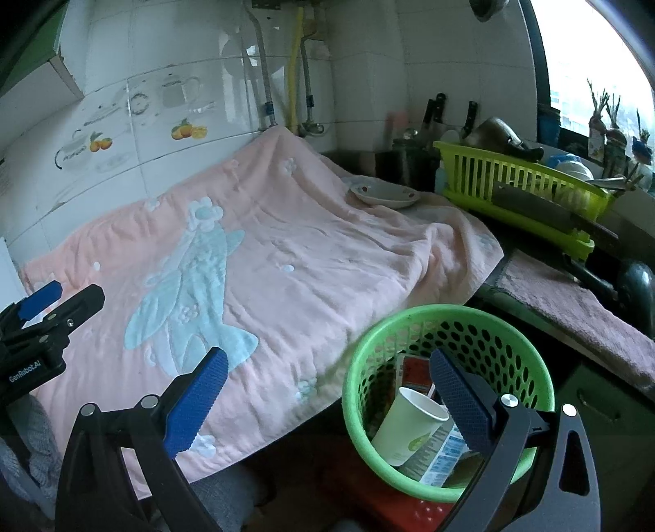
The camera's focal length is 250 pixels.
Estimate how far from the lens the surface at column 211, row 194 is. 57.8 cm from the camera.
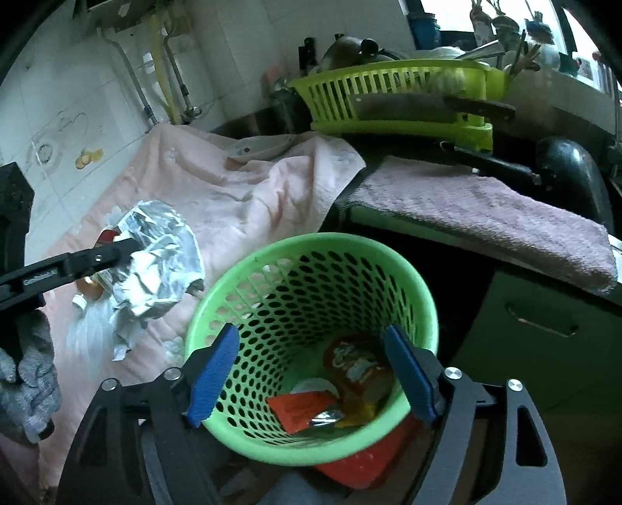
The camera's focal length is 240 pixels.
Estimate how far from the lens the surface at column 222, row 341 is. 9.7 cm from the camera.
